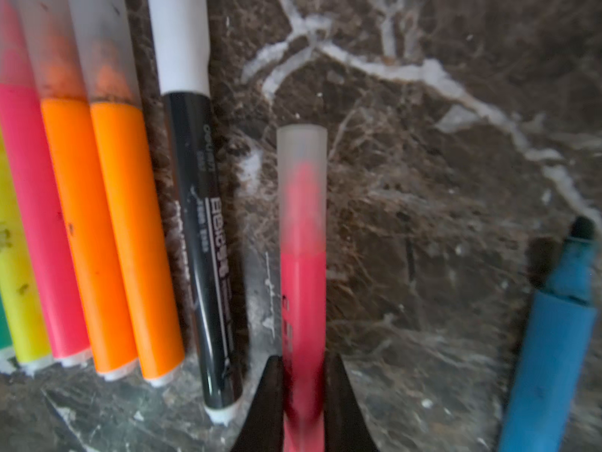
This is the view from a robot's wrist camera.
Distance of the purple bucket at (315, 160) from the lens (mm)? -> I can't answer that: there isn't a purple bucket in the photo.
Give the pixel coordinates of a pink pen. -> (302, 281)
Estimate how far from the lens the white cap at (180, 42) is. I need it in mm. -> 80 millimeters
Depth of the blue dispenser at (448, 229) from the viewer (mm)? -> I can't see the blue dispenser here.
